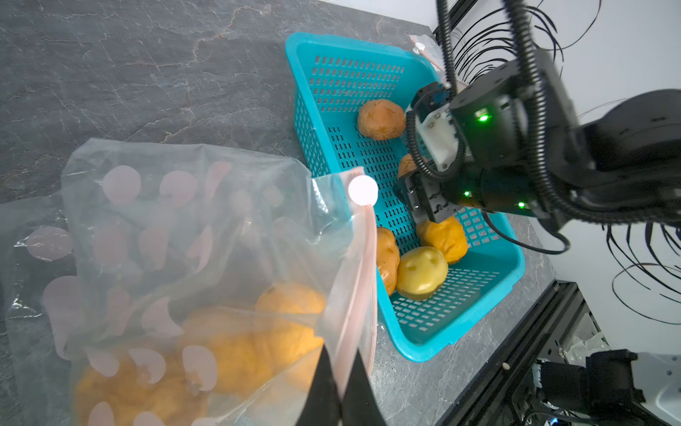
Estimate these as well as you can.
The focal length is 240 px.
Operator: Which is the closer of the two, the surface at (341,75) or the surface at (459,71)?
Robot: The surface at (341,75)
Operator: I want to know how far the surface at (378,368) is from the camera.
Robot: Roughly 30.0cm
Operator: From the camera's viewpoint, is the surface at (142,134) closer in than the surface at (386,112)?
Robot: Yes
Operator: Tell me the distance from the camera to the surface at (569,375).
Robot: Roughly 37.3cm
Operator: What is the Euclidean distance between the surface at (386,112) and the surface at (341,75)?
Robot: Roughly 9.1cm
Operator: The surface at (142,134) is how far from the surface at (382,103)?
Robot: Roughly 32.5cm
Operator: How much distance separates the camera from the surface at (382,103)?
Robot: Roughly 38.5cm
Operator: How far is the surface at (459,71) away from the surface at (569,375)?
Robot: Roughly 71.7cm
